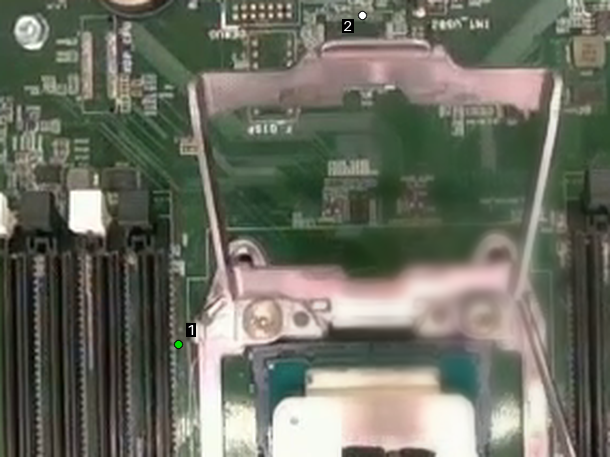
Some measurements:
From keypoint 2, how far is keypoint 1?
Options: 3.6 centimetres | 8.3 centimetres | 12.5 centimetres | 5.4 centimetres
8.3 centimetres

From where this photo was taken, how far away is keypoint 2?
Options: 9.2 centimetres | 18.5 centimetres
18.5 centimetres

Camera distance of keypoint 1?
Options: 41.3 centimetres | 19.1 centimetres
19.1 centimetres

